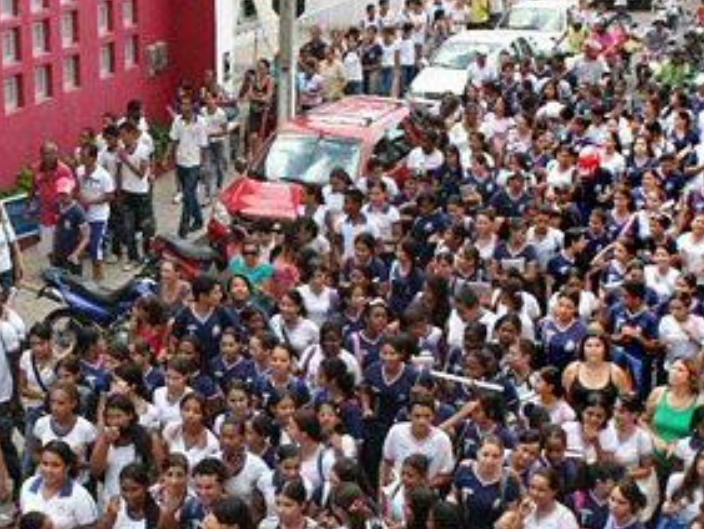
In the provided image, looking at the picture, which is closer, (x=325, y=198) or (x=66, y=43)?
(x=325, y=198)

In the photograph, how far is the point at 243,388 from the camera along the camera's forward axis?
9.35 metres

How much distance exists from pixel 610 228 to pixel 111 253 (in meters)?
5.76

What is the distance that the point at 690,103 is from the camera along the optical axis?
58.3 ft

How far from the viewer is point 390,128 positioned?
672 inches

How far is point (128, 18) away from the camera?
2062 cm

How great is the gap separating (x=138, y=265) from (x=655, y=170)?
17.8ft

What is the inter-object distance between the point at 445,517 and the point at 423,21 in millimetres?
21395

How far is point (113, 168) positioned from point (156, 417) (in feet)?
23.2

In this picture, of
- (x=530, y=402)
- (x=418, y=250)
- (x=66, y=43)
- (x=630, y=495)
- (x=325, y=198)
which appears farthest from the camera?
(x=66, y=43)

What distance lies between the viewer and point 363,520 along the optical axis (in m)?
7.89

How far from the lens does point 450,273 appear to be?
39.6 feet

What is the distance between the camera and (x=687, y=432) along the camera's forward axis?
9359mm

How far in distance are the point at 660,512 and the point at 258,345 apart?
2.80 meters

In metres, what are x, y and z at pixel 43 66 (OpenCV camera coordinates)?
(-3.72, -2.40, 18.74)

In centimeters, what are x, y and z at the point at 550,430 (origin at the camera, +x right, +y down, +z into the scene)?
(107, 90, 855)

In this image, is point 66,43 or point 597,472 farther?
point 66,43

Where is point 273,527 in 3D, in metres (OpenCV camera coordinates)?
(-0.40, 1.35, 7.97)

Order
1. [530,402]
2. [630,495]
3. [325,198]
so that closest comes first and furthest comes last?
[630,495], [530,402], [325,198]

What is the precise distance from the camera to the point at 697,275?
12.3 metres

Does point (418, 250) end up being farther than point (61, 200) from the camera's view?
No

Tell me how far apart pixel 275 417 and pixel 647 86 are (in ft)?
51.4

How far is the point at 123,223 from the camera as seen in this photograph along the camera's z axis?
16.2 m
